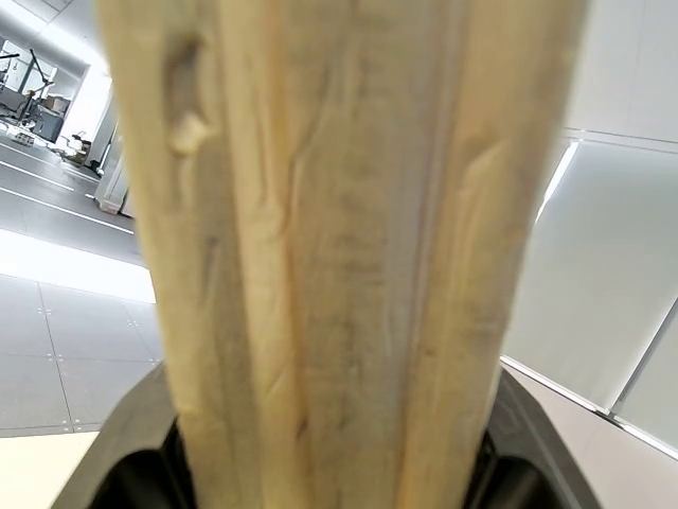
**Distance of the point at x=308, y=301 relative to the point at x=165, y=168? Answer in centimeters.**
About 2.6 centimeters apart.

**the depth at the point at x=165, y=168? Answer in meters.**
About 0.043 meters from the camera.

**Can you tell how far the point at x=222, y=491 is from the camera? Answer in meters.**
Maybe 0.061 meters.

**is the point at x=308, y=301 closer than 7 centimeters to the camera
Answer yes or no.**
Yes.

